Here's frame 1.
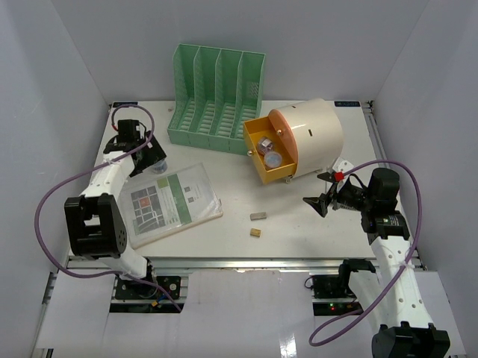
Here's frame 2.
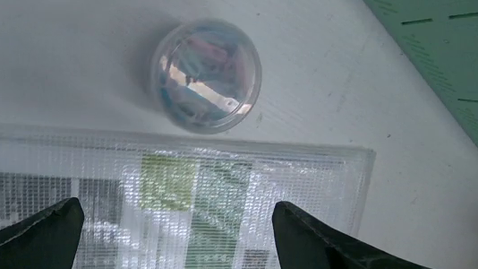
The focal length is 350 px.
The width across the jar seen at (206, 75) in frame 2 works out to 6.2 centimeters.
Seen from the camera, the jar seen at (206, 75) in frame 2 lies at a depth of 18.5 centimeters.
